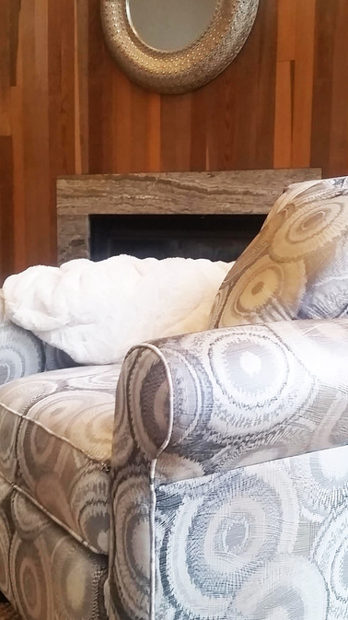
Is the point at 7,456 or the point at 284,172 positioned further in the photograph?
the point at 284,172

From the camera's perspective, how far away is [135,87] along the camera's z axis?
2.87m

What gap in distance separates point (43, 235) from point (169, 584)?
2.59 m

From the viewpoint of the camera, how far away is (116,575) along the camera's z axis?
2.74 feet

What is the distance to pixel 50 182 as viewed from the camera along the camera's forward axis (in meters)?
3.17

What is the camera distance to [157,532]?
774 mm

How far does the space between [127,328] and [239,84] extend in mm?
1559

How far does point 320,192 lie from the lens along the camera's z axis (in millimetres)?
1197

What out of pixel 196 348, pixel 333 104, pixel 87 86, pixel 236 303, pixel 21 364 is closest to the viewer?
pixel 196 348

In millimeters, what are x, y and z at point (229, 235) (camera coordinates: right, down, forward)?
(222, -297, 2798)

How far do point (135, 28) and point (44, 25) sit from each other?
0.51 meters

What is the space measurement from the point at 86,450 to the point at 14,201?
2.52 m

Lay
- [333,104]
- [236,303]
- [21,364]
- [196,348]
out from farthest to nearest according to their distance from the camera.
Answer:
[333,104]
[21,364]
[236,303]
[196,348]

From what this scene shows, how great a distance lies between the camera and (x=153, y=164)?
9.42 ft

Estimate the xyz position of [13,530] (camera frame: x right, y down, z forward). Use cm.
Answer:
(-26, 36, 117)

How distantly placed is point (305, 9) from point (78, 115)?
1071 mm

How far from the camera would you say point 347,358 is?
80cm

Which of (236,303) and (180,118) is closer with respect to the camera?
(236,303)

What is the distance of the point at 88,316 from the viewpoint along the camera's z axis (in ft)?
4.40

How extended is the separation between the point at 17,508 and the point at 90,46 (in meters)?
2.31

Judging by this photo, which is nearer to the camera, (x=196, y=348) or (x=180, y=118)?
(x=196, y=348)

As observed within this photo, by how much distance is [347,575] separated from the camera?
0.91m

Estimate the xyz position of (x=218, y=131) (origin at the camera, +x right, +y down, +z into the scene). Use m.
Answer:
(0.17, -0.69, 2.70)
